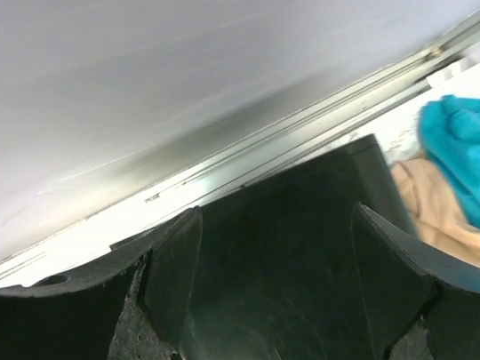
lateral correction for the teal garment @ 470,140:
right
remaining end effector advance to the teal garment @ 470,140 (mm):
197
